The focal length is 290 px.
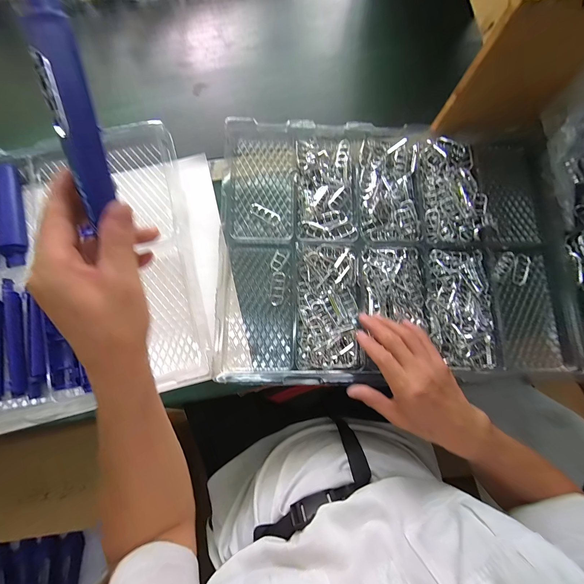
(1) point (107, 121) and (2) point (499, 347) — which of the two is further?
(1) point (107, 121)

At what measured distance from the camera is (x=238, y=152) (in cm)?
50.0

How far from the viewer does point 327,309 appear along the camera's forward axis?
1.434 feet

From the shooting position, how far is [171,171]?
46.3 centimetres

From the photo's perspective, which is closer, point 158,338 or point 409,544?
point 409,544

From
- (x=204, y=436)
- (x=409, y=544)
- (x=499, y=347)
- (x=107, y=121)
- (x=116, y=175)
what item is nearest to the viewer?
(x=409, y=544)

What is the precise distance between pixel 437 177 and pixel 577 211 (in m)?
0.22

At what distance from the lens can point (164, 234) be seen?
457 mm

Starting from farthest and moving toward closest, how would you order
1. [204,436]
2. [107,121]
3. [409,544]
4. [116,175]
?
[107,121] > [204,436] > [116,175] > [409,544]

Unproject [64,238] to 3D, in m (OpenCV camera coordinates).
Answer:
(-0.164, -0.039, 0.206)

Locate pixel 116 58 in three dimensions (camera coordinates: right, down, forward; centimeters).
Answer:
(-38.7, -51.3, 64.0)

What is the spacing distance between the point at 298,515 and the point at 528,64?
73.1 centimetres

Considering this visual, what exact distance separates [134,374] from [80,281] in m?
0.08

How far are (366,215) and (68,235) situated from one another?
392 millimetres

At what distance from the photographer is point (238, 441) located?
0.60m

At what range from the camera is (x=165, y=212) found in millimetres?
467

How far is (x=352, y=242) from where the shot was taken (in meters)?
0.45

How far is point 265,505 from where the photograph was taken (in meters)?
0.39

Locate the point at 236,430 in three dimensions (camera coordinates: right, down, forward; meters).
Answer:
(-0.120, 0.299, 0.608)

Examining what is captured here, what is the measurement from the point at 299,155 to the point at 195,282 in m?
0.27

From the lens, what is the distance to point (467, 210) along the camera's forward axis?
46.2cm

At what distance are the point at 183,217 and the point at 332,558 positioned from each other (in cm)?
48.5
